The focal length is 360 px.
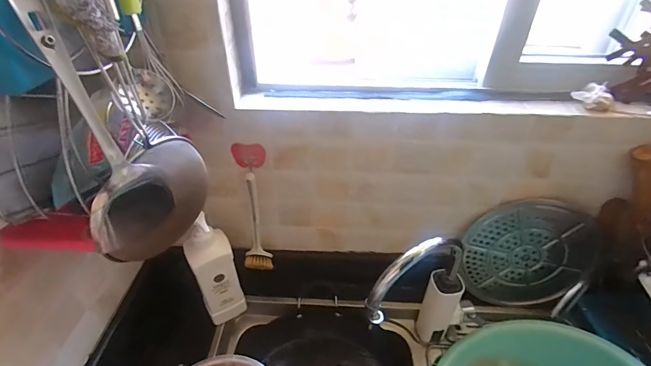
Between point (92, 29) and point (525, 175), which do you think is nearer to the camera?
point (92, 29)

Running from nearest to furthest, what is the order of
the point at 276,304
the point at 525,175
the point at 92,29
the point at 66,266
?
the point at 92,29, the point at 66,266, the point at 525,175, the point at 276,304

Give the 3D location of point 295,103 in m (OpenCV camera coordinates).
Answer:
(-0.052, -0.138, 0.620)

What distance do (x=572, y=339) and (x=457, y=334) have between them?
216 millimetres

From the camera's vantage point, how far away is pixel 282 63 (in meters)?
0.660

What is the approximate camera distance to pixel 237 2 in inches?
22.20

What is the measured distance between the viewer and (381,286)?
535 mm

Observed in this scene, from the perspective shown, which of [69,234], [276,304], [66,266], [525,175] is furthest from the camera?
[276,304]

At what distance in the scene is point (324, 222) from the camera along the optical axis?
773mm

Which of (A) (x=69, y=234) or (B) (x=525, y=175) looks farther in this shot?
(B) (x=525, y=175)

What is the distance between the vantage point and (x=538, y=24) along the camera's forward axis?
2.404 ft

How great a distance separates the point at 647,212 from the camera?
0.636 metres

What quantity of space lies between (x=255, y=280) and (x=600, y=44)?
33.67 inches

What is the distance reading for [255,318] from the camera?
2.681ft

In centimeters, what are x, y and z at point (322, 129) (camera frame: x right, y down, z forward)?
(-0.5, -9.6, 63.6)

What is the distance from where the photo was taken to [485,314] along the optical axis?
0.836 m

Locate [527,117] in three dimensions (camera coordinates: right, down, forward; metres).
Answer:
(0.337, -0.109, 0.597)

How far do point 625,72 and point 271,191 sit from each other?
660 millimetres

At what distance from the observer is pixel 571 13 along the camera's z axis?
686mm

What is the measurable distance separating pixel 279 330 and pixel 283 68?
56.4cm

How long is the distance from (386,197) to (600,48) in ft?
1.539

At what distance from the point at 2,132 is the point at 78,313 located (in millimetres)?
355

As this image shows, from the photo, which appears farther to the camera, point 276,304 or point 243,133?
point 276,304
